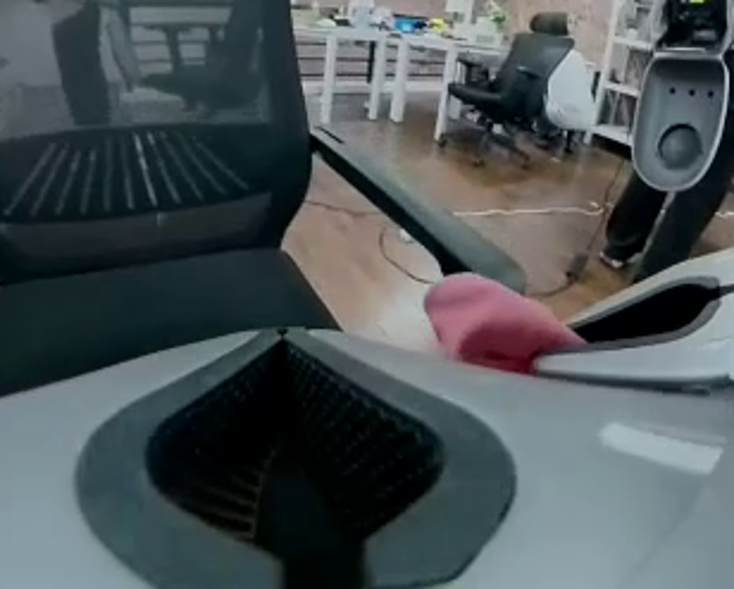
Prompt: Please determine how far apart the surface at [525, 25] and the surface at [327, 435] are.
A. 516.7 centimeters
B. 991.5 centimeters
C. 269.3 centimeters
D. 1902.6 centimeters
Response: A.

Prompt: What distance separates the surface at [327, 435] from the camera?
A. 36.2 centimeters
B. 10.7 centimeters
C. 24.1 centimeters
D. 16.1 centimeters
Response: B.

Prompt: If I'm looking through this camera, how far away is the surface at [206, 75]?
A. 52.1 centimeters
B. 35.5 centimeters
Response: B.

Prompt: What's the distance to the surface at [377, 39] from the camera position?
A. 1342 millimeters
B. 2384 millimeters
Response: B.

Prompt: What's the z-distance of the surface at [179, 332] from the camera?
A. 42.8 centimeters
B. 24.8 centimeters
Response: A.

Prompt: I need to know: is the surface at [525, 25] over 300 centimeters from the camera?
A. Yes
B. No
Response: A.

